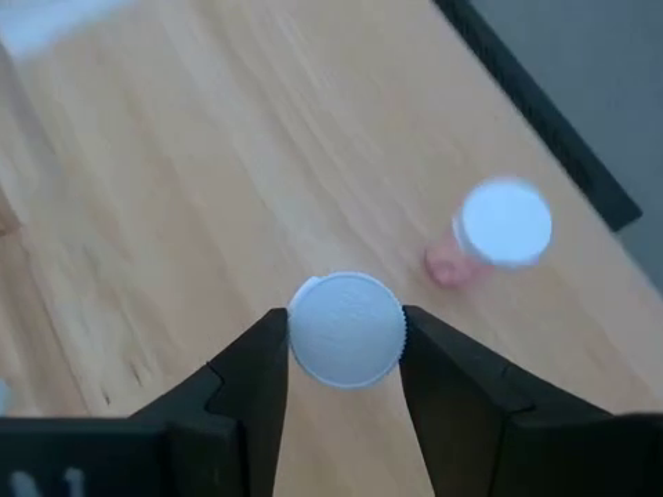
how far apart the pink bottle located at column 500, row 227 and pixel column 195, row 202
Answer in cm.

12.9

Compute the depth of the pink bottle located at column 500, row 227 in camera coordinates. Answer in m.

0.135

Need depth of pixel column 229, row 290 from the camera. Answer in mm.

190

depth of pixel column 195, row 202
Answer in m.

0.199

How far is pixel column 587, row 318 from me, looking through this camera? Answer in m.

0.190

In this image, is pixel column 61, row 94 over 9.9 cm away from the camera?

yes

